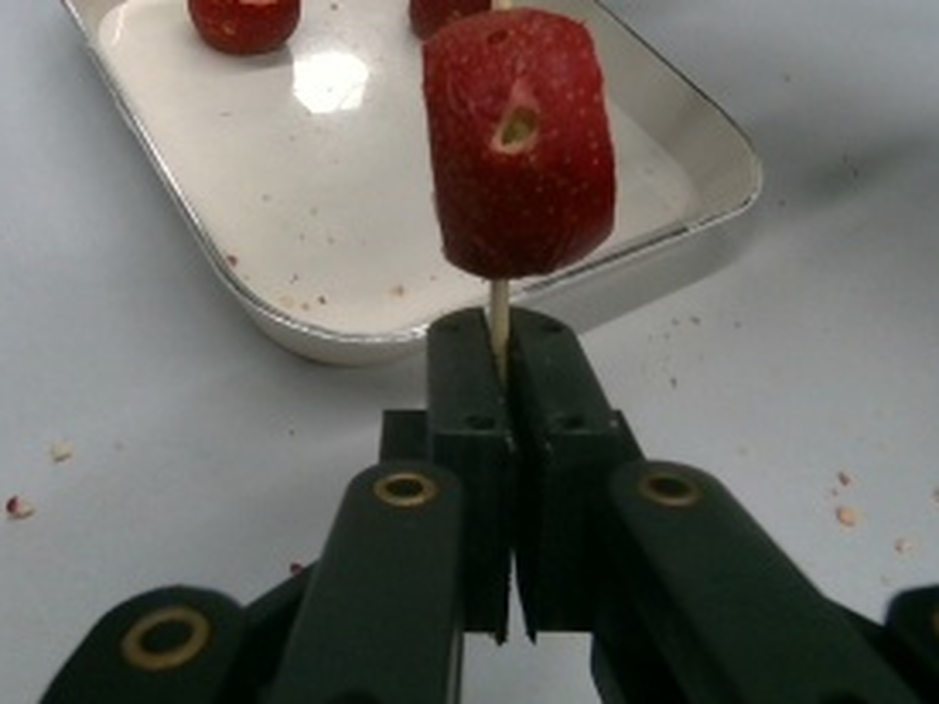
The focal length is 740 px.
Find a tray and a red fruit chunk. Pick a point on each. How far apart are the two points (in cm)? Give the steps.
Tray: pixel (281, 131), depth ≈ 18.5 cm
Red fruit chunk: pixel (520, 138), depth ≈ 7.1 cm
Gap across the image ≈ 5.4 cm
Depth gap = 18.5 - 7.1 = 11.4 cm
Straight-line distance = √(gap across the image² + depth gap²) = √(5.4² + 11.4²) = 12.6 cm
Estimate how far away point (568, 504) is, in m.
0.07
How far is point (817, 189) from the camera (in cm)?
23.0
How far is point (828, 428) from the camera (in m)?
0.17
